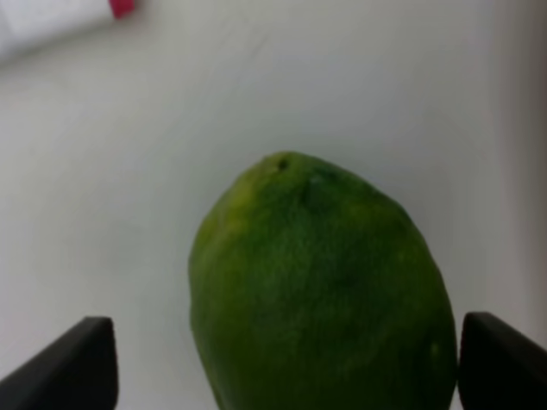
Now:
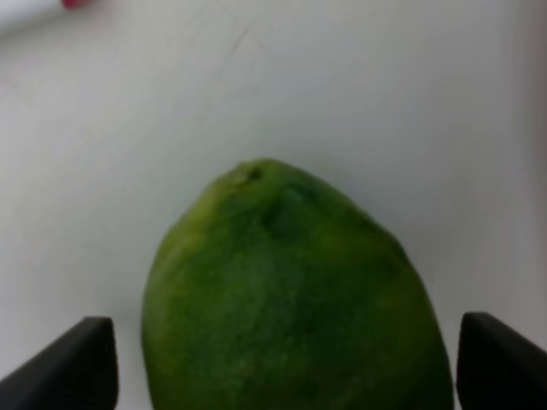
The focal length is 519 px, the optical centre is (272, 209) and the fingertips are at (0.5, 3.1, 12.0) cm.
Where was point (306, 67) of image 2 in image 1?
[312, 68]
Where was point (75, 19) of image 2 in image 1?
[122, 26]
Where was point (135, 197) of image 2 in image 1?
[161, 181]
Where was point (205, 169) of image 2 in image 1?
[223, 157]
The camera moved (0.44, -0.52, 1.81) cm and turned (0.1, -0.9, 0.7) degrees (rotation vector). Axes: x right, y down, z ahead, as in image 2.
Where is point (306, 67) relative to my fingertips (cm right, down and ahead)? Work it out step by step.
In image 1: (312, 68)
Lens distortion: small
With the camera's turn undone = (312, 68) rotated by (-0.1, 0.9, -0.7) degrees = (318, 68)
Disparity in x = 318 − 306 = 12 px
Pixels from centre = 318 − 272 = 46 px
Depth = (focal length × move right − pixels from centre × move ahead) / disparity = (519 × 0.44 − 46 × 1.81) / 12 = (228.36 − 83.26) / 12 = 145.1 / 12 = 12.1 cm
Right of the camera = (x − centre x) × depth / focal length = (306 − 272) × 12.1 / 519 = 0.8 cm
Down from the camera = (y − centre y) × depth / focal length = (67 − 209) × 12.1 / 519 = -3.3 cm
From the fingertips = (right, down, depth) − fingertips = (0.8, -3.3, 12.1) − (0.5, 3.1, 12.0) = (0.3, -6.4, 0.1) cm
Would the fingertips close on that exact spot? no
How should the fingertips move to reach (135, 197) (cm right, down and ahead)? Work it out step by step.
In image 1: (161, 181)
Lens distortion: small
With the camera's turn undone = (161, 181) rotated by (-0.1, 0.9, -0.7) degrees = (169, 183)
Disparity in x = 169 − 135 = 34 px
Pixels from centre = 169 − 272 = -103 px
Depth = (focal length × move right − pixels from centre × move ahead) / disparity = (519 × 0.44 − (-103) × 1.81) / 34 = (228.36 − (-186.43)) / 34 = 414.79 / 34 = 12.2 cm
Right of the camera = (x − centre x) × depth / focal length = (135 − 272) × 12.2 / 519 = -3.2 cm
Down from the camera = (y − centre y) × depth / focal length = (197 − 209) × 12.2 / 519 = -0.3 cm
From the fingertips = (right, down, depth) − fingertips = (-3.2, -0.3, 12.2) − (0.5, 3.1, 12.0) = (-3.7, -3.4, 0.2) cm
Would the fingertips close on that exact spot? no
